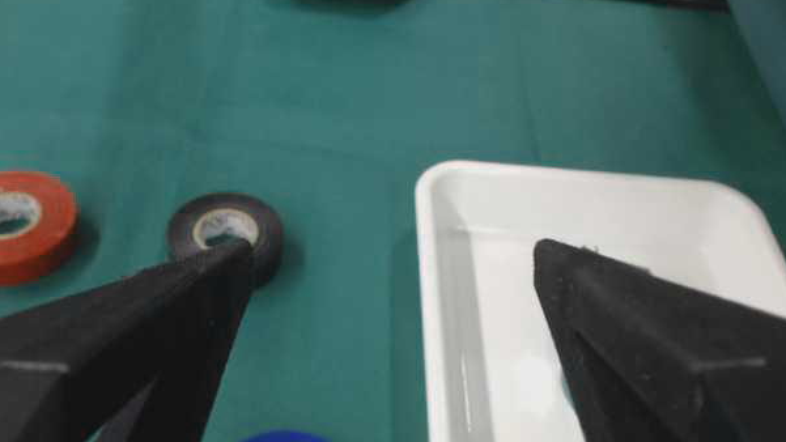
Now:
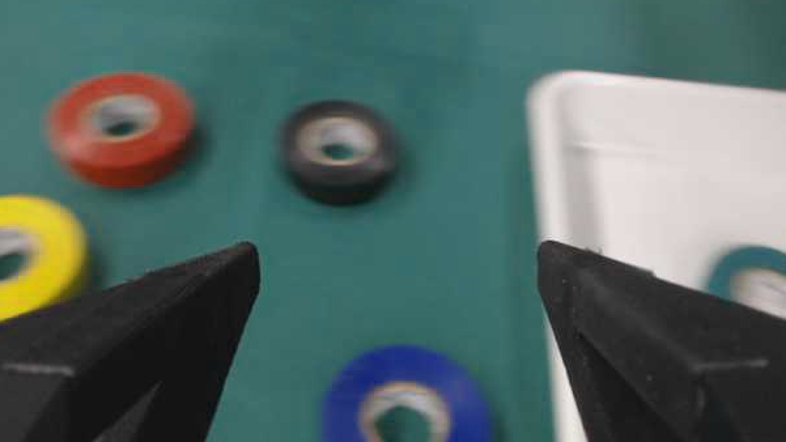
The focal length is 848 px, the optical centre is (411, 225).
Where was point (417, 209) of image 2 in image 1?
[303, 297]
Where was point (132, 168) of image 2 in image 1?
[14, 264]
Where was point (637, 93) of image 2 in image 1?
[510, 181]
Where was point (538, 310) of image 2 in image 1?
[420, 391]
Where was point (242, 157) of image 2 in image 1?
[128, 250]
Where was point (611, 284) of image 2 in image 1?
on the gripper
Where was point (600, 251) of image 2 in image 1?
[480, 332]
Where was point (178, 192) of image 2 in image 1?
[62, 287]
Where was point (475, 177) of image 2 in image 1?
[359, 264]
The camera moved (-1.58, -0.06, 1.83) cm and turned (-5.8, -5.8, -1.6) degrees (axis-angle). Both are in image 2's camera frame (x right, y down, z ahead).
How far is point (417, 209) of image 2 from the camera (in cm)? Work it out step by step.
Same point in image 1: (303, 297)
Lens distortion: small
Corrected for the turn = (303, 297) rotated by (5.8, 5.8, 1.6) degrees = (389, 209)
Shift in x = 389 − 417 = -28 px
Pixels from centre = 389 − 411 = -22 px
Depth = (focal length × move right − pixels from centre × move ahead) / shift = (848 × (-1.58) − (-22) × 1.83) / (-28) = (-1339.84 − (-40.26)) / (-28) = -1299.58 / (-28) = 46.4 cm
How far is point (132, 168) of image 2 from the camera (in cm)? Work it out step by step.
Same point in image 1: (14, 264)
Lens distortion: small
Corrected for the turn = (14, 264) rotated by (5.8, 5.8, 1.6) degrees = (114, 169)
Shift in x = 114 − 132 = -18 px
Pixels from centre = 114 − 411 = -297 px
Depth = (focal length × move right − pixels from centre × move ahead) / shift = (848 × (-1.58) − (-297) × 1.83) / (-18) = (-1339.84 − (-543.51)) / (-18) = -796.33 / (-18) = 44.2 cm
